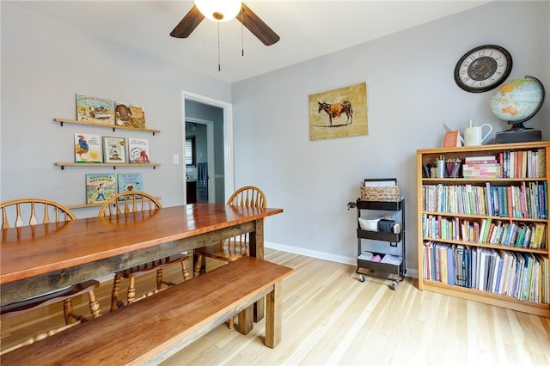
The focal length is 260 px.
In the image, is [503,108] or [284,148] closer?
[503,108]

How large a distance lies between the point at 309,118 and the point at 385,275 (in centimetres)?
186

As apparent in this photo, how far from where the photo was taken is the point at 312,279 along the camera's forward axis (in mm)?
2408

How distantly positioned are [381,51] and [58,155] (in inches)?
124

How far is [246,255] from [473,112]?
2.19 metres

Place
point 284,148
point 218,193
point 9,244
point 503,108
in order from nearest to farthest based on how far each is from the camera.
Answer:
point 9,244 < point 503,108 < point 284,148 < point 218,193

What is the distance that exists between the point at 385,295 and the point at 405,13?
7.74ft

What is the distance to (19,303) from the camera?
1202 millimetres

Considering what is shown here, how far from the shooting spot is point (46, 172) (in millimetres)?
2162

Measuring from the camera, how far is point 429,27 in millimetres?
2307

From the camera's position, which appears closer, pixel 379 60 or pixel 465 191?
pixel 465 191

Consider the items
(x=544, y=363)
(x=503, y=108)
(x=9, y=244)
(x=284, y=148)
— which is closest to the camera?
(x=9, y=244)

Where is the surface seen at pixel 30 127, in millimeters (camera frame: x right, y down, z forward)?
(-1984, -450, 2078)

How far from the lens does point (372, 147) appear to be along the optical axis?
2627 mm

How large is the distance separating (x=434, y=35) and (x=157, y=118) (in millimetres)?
2885

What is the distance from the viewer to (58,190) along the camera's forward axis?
2.22 metres

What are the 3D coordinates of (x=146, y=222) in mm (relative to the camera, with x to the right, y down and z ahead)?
(-706, 215, 1408)

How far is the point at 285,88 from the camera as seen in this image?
324 centimetres

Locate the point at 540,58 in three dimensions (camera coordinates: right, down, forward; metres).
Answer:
(1.98, -0.92, 1.90)

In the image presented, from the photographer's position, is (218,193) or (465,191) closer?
(465,191)

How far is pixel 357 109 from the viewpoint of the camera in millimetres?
2689

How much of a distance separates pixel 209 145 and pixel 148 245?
435cm

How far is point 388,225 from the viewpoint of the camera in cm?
226
